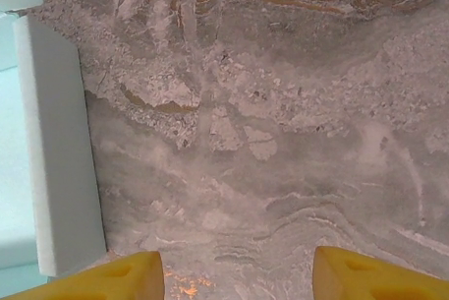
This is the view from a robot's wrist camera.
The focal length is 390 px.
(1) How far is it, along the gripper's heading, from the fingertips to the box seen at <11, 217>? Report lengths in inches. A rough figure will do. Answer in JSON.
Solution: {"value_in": 3}
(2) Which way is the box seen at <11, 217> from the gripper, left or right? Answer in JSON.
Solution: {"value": "left"}
